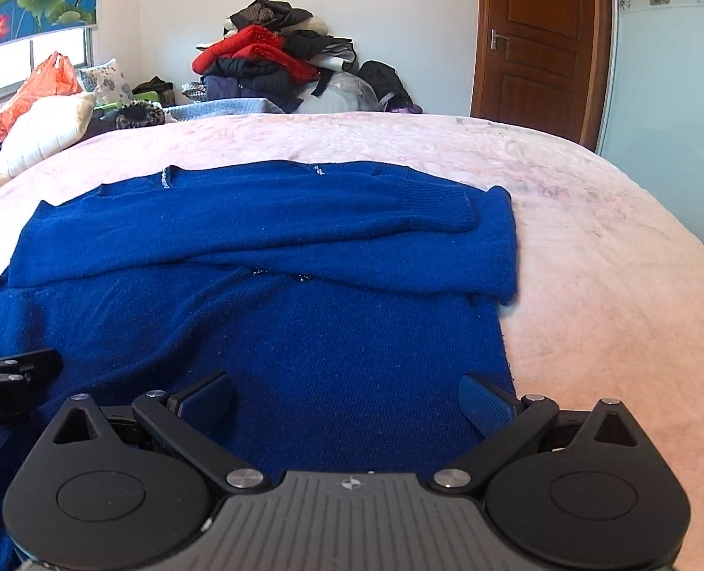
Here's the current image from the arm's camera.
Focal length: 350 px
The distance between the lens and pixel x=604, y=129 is 101 centimetres.
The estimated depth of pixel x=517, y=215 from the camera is 30 centimetres.
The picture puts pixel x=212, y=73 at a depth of 158 centimetres.
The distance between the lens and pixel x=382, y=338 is 17 centimetres.
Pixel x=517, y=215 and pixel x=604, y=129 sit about 122 centimetres from each other.
